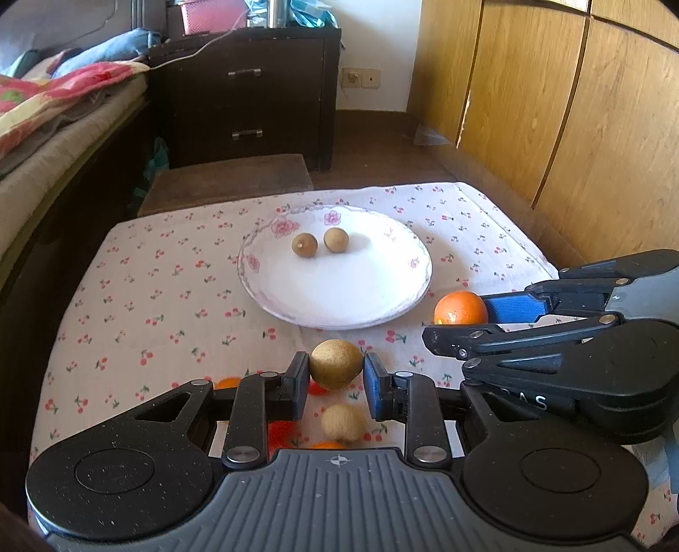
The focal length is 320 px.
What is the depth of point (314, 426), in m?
0.21
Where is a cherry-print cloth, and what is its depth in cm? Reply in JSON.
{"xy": [161, 313], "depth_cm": 27.2}
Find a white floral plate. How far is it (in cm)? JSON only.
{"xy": [371, 284], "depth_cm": 31.2}
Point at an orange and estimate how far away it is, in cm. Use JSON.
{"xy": [461, 307], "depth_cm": 17.3}
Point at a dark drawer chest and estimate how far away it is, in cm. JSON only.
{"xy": [260, 91], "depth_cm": 77.5}
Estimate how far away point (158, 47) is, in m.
0.57
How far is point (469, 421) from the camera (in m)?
0.08
